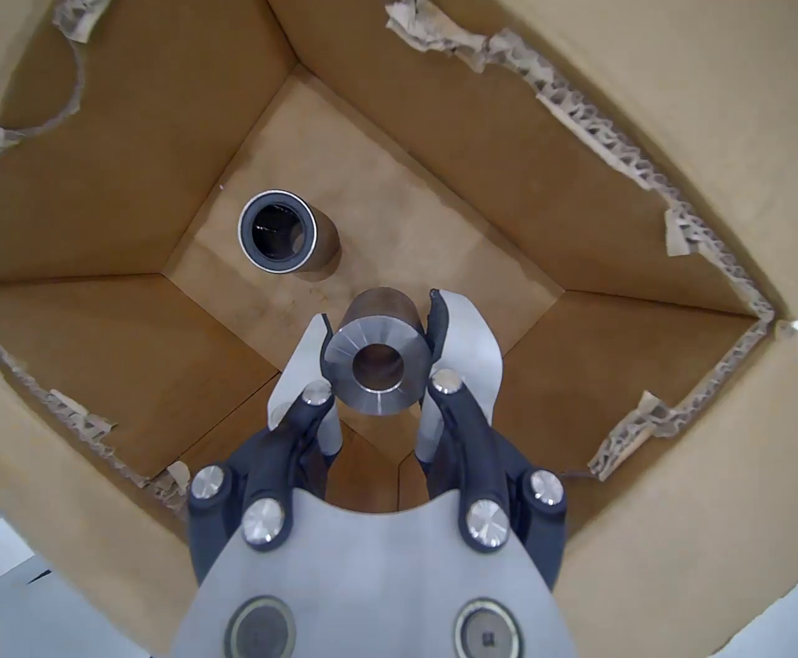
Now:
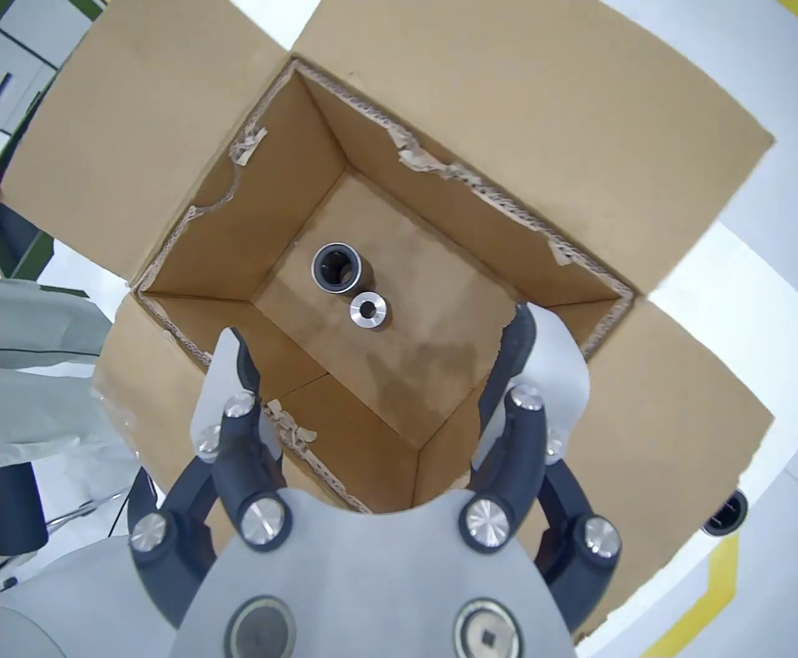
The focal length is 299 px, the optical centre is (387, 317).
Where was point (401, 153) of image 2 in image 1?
[391, 10]
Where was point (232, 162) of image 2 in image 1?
[65, 38]
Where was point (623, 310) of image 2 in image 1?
[755, 341]
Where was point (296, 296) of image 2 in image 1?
[228, 266]
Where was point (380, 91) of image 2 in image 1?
out of view
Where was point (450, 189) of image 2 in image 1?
[484, 95]
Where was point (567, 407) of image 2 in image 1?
moved
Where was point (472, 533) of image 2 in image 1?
on the gripper
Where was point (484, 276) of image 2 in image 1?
[493, 244]
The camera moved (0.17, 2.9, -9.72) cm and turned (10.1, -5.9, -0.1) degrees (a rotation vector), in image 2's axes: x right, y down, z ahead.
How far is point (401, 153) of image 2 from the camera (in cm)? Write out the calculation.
Same point in image 1: (391, 10)
Lens distortion: too large to triangulate
Depth ≈ 21.1 cm
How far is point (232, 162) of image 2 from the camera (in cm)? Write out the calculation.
Same point in image 1: (65, 38)
Lens distortion: too large to triangulate
Depth ≈ 23.2 cm
